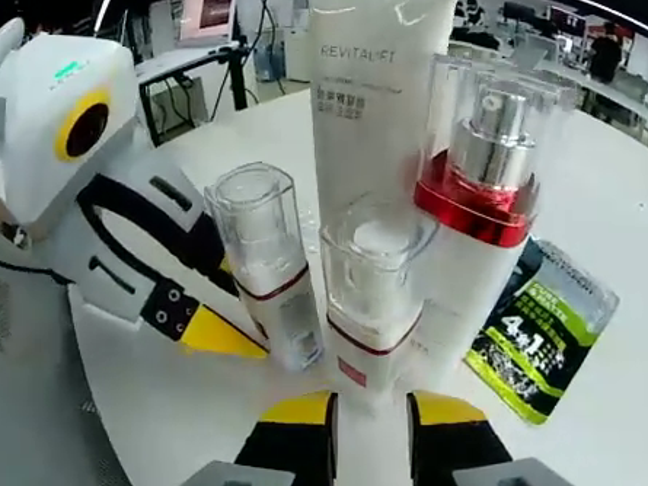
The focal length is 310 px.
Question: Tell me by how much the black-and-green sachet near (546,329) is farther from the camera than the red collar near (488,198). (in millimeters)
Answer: 92

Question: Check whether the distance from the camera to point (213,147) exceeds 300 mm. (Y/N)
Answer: Y

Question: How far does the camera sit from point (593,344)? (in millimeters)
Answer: 151

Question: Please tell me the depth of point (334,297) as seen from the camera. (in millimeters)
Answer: 97

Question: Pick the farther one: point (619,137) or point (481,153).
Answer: point (619,137)

